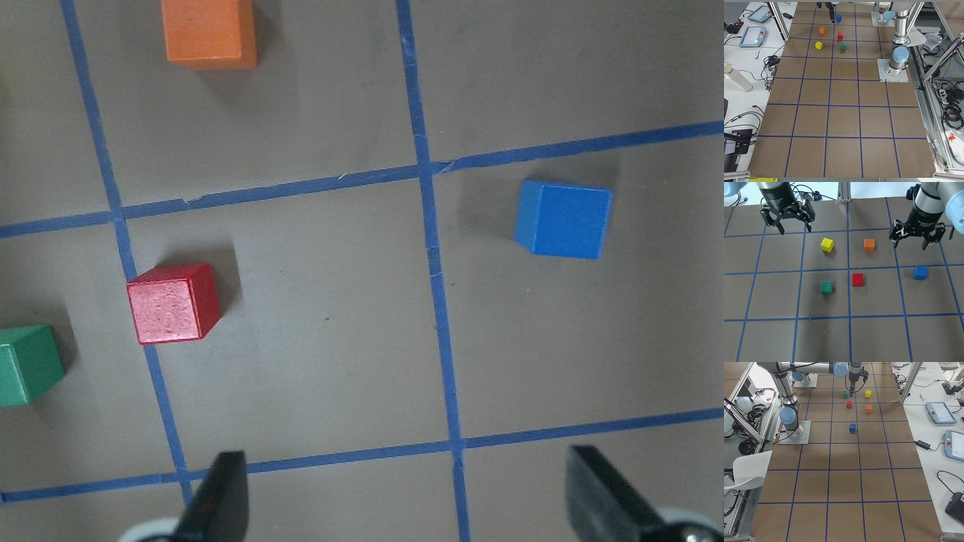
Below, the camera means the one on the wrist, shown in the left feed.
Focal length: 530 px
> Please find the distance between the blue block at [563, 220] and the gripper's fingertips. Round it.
26 cm
